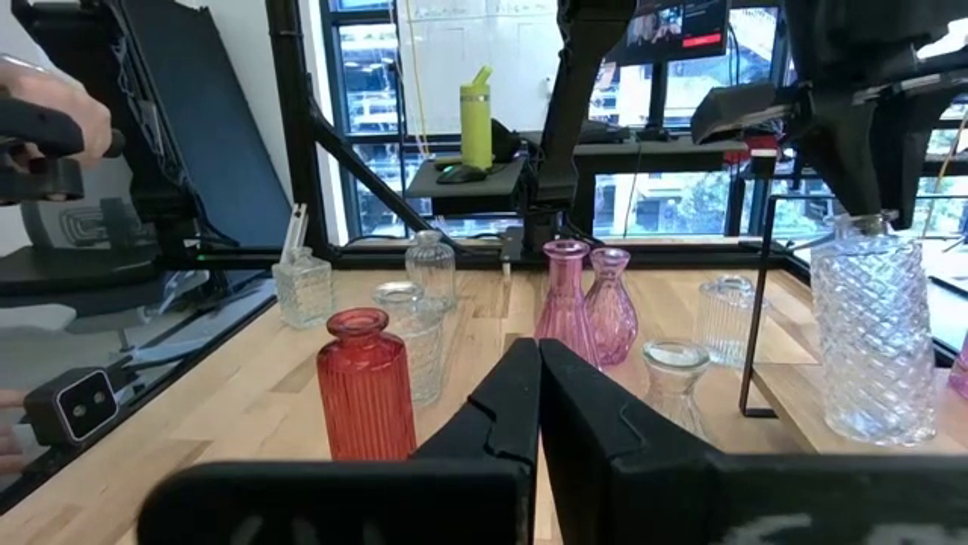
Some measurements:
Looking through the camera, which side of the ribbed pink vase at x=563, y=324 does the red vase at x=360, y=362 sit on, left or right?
Left
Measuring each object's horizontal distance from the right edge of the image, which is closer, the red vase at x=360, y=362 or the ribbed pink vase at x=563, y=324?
The ribbed pink vase
